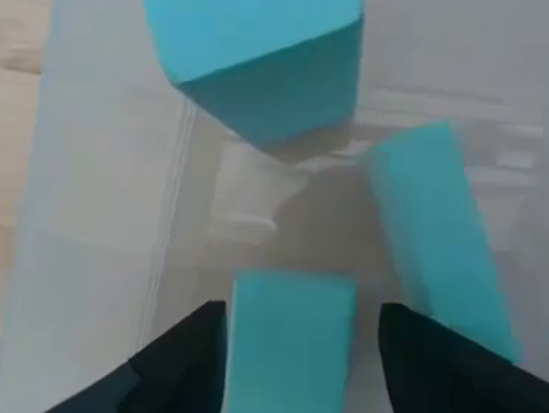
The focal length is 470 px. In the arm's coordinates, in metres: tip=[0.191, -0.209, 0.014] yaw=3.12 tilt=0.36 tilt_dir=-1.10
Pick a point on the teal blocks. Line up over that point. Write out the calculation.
Teal blocks: at (276, 384)
Going straight down, the gripper lands at: (305, 328)
Gap right in the image ≈ -0.006 m
Gap up in the image ≈ -0.011 m
Image right, in the arm's axes = (cos(yaw), sin(yaw)) = (cos(3.12), sin(3.12)) = (-1.000, 0.022)
Image up, in the arm's axes = (-sin(yaw), cos(yaw)) = (-0.022, -1.000)
Move = gap right × image right + gap up × image up = -0.006 × (-1.000, 0.022) + (-0.011) × (-0.022, -1.000) = (0.006, 0.011) m
Goal = tip + move = (0.191, -0.209) + (0.006, 0.011) = (0.197, -0.198) m
Distance to move = √(0.006² + 0.011²) = 0.013 m
Lined up to begin with (within 0.02 m)? 0.013 < 0.02, so yes
